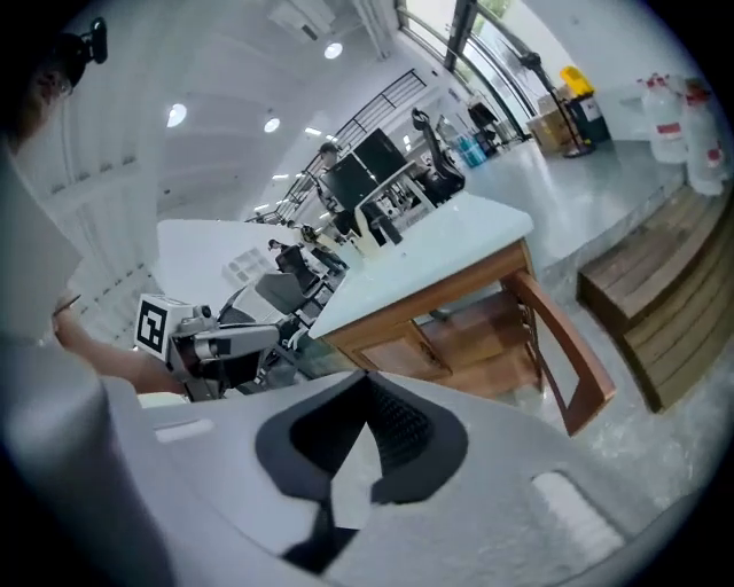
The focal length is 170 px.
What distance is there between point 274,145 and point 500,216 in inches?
304.67

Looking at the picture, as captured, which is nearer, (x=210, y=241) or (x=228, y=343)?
(x=228, y=343)

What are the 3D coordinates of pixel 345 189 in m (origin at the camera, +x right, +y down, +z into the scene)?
(-0.199, -0.939, 1.508)

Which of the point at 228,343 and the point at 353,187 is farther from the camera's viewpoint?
the point at 353,187

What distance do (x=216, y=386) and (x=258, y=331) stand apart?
0.373 ft

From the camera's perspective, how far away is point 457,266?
0.922 feet

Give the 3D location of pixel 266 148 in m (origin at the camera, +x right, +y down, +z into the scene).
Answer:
(-3.674, -5.154, 4.791)

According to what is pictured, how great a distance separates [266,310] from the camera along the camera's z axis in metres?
1.61

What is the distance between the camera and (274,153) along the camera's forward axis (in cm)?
507.0

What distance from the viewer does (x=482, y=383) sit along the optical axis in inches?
23.10

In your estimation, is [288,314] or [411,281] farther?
[288,314]

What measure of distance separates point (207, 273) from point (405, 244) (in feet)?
12.24

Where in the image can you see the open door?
(563, 343)

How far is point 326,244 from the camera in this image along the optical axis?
25.50 inches

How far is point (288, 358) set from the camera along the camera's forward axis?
1211 mm

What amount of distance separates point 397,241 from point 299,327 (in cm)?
180.5

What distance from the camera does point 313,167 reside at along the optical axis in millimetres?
5577

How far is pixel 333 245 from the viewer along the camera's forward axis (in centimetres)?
65.3
